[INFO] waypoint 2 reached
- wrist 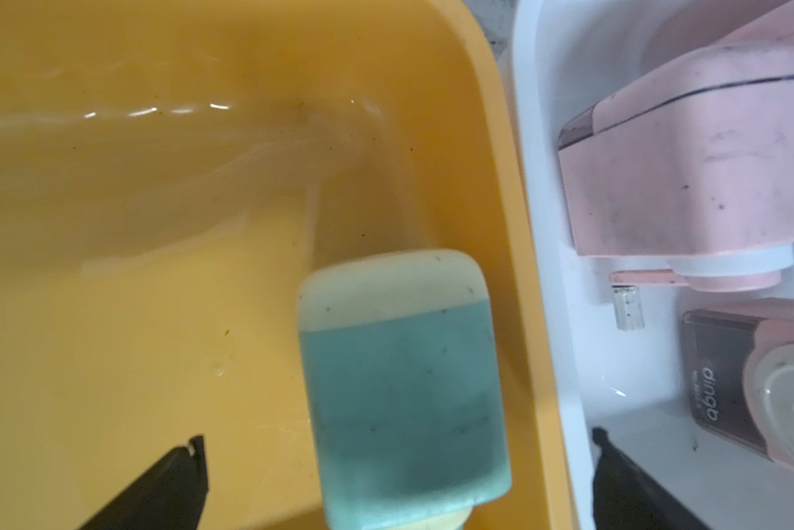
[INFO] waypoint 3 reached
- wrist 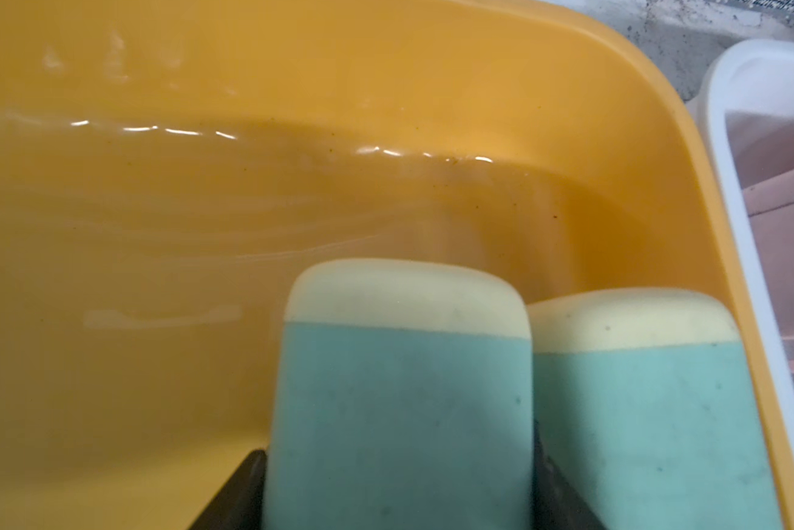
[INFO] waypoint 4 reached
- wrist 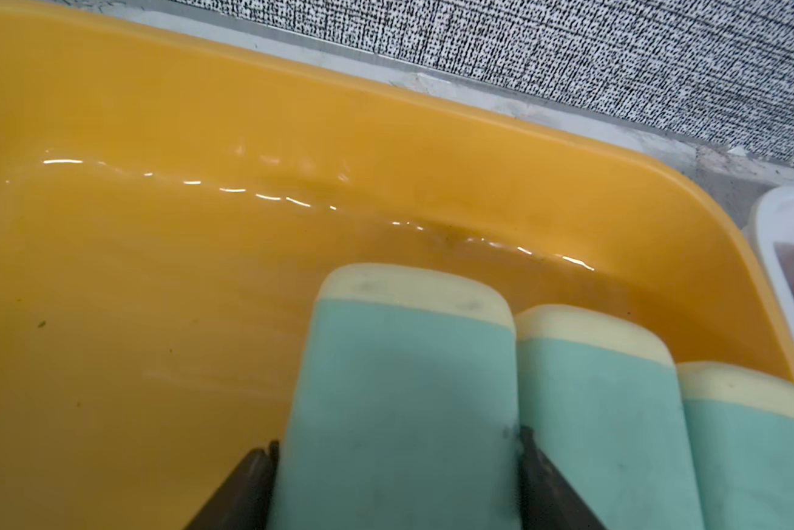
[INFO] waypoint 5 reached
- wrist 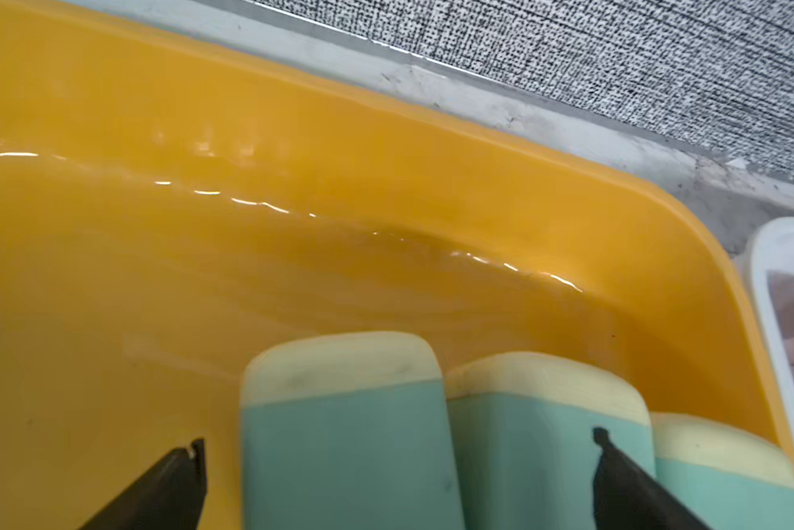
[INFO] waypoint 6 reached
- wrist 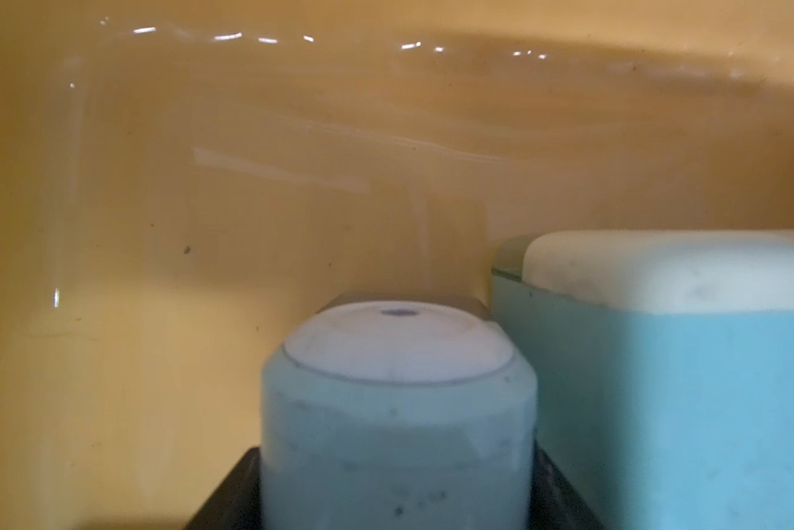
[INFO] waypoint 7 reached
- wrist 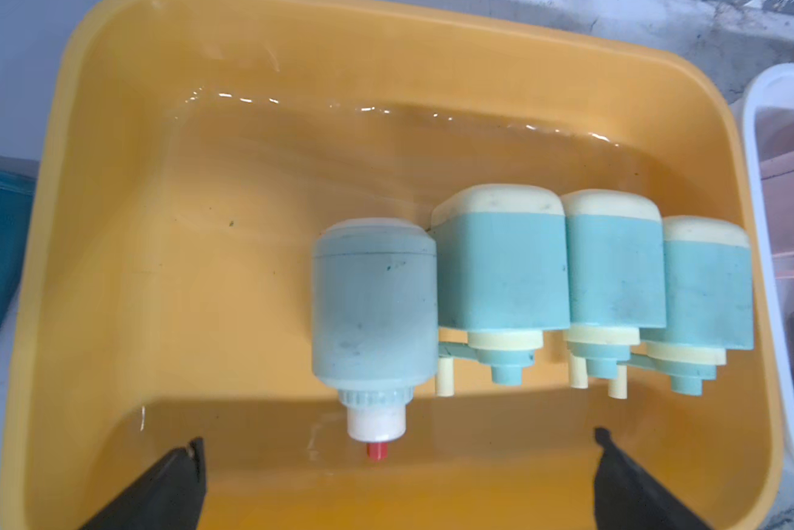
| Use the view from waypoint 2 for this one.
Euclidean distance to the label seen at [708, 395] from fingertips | 7 inches |
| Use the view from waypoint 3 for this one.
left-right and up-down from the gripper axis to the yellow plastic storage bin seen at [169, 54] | 3 inches left and 3 inches up |
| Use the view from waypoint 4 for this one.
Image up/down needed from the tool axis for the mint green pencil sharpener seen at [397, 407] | up |
